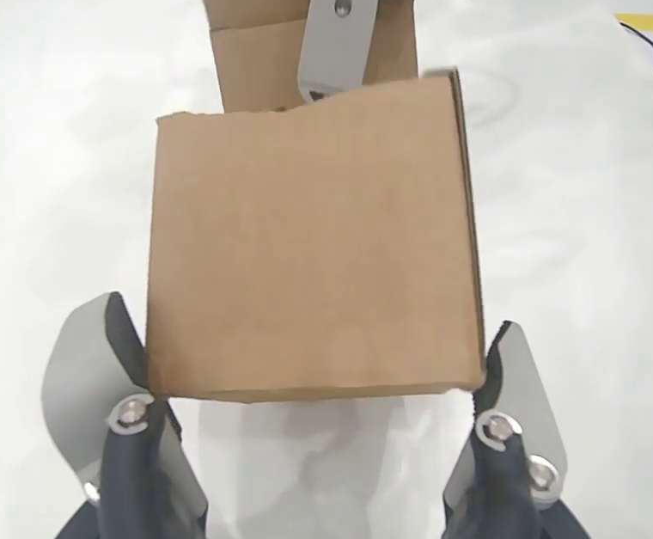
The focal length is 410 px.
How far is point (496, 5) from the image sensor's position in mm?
363

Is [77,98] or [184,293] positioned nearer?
[184,293]

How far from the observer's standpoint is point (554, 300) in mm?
211

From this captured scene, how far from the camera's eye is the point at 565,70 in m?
0.318

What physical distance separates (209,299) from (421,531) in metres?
0.125

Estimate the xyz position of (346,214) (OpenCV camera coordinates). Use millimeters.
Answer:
(5, -14, 107)

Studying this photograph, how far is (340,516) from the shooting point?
153 mm

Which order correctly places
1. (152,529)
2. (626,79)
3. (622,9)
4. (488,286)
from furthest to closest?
(622,9) → (626,79) → (488,286) → (152,529)

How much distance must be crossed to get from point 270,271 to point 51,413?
60mm

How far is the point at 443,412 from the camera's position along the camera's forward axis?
17.6 cm

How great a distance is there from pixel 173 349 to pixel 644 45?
5.960 ft

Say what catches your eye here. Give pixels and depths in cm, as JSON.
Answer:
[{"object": "carton", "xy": [316, 245], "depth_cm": 10.6}]

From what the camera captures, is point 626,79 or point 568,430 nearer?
point 568,430

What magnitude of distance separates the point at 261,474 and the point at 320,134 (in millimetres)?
132

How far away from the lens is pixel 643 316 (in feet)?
0.678

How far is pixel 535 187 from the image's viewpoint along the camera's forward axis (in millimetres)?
253

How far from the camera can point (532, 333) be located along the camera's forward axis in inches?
7.88

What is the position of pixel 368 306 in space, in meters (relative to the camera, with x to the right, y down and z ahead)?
(0.010, 0.009, 0.100)
